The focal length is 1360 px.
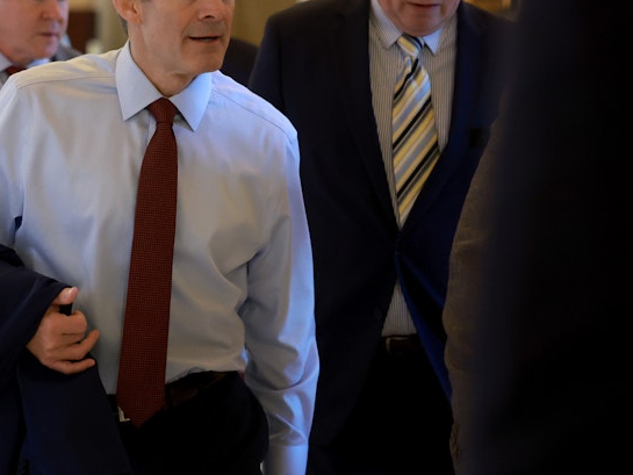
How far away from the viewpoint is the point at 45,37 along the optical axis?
4.00m

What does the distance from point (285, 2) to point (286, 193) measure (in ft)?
37.6

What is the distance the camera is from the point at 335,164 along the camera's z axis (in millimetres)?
3434

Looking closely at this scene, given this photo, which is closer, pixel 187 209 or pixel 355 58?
pixel 187 209

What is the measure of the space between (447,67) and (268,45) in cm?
47

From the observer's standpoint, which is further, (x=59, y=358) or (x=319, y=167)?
(x=319, y=167)

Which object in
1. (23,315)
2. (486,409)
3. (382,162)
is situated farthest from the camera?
(382,162)

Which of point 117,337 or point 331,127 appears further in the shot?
point 331,127

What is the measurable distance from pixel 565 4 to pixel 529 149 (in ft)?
0.24

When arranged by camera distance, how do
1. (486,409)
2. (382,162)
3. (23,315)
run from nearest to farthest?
(486,409) → (23,315) → (382,162)

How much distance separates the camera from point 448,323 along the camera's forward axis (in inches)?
100

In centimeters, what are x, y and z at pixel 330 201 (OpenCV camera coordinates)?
(4, -9, 345)

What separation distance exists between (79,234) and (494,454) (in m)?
1.88

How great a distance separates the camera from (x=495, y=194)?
713mm

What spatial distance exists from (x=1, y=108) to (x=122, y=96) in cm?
23

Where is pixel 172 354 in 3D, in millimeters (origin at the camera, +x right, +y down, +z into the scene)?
(-272, 221, 2568)

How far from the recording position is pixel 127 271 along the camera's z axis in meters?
2.53

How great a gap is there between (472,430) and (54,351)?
5.56 feet

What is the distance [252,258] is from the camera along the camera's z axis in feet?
8.91

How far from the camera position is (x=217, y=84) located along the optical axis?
9.02ft

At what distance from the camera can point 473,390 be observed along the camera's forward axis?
764 millimetres

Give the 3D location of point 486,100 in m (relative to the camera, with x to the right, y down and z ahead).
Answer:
(0.43, -0.34, 3.43)

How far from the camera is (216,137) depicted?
2.65 meters
